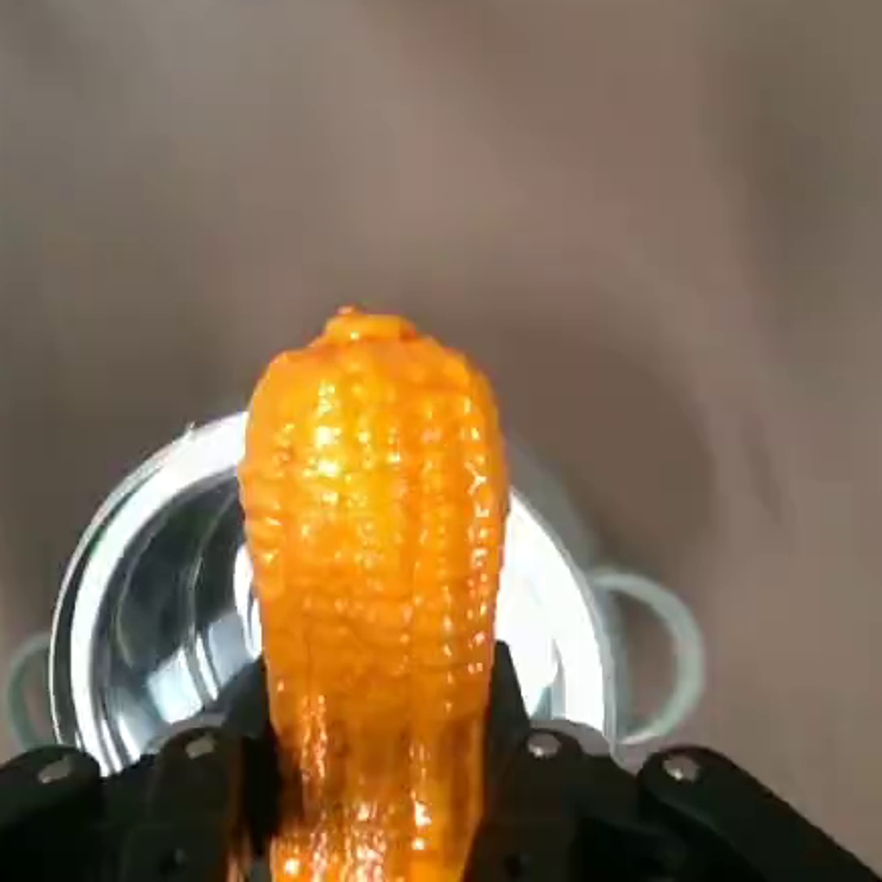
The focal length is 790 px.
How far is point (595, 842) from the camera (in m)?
0.082
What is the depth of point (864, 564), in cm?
41.6
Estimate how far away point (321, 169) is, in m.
0.448
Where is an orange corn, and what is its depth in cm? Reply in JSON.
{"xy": [376, 485], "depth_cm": 10.4}
